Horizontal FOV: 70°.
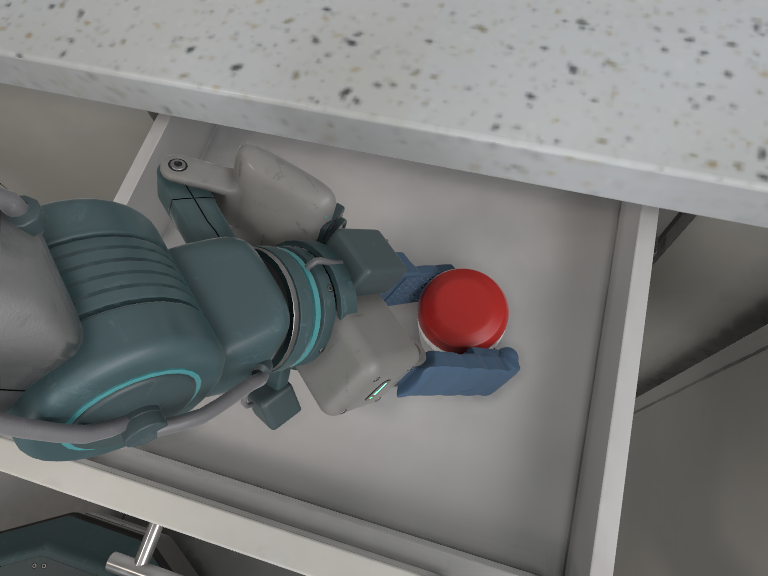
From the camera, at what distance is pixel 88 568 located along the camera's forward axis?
84.4cm

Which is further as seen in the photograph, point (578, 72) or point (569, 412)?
point (569, 412)

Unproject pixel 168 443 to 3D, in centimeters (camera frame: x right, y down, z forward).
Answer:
(-16.1, 11.6, 41.3)

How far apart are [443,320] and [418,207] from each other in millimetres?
139

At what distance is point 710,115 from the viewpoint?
32.4 cm

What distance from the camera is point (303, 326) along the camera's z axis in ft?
0.845

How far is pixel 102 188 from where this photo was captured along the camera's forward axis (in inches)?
27.44

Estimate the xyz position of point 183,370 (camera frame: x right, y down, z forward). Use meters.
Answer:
(-0.071, 0.029, 0.196)

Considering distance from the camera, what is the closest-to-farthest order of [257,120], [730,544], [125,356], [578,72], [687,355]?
1. [125,356]
2. [578,72]
3. [257,120]
4. [730,544]
5. [687,355]

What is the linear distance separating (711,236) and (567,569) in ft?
0.884

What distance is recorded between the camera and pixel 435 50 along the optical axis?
361 mm

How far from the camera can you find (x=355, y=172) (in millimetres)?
488

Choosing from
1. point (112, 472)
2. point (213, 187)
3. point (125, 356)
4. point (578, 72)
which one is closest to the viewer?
point (125, 356)

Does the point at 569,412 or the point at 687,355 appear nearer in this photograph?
the point at 569,412

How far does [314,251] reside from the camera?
0.926 feet

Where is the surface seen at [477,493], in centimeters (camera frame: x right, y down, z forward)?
(6.5, 14.2, 38.1)

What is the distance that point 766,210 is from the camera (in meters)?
0.320

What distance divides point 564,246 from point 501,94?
152 millimetres

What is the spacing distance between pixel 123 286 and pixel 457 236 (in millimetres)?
309

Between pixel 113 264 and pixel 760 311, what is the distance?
1.806ft

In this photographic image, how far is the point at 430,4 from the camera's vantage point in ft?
1.234

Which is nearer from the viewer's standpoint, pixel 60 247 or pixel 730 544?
pixel 60 247

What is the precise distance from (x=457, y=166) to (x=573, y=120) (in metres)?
0.076
